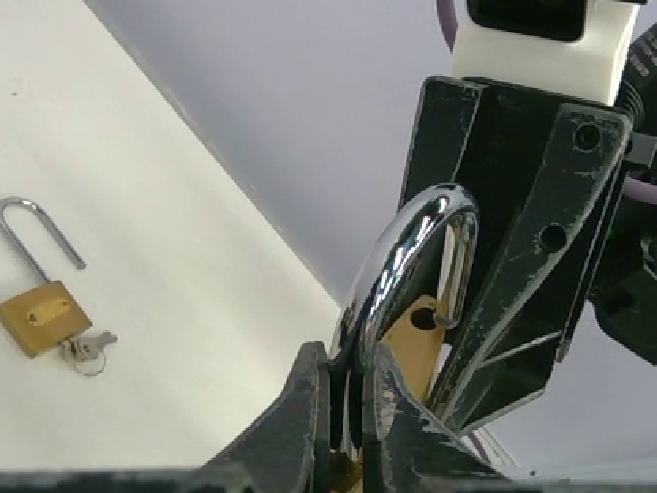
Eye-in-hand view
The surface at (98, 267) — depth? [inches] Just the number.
21.5
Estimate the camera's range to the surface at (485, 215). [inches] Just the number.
8.4
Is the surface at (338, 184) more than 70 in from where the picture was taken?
No.
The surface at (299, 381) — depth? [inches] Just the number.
4.5
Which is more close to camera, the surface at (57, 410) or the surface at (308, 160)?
surface at (57, 410)
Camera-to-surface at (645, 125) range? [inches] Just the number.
10.1
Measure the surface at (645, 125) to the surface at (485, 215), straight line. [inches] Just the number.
4.0
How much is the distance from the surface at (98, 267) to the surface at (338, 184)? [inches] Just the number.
13.1
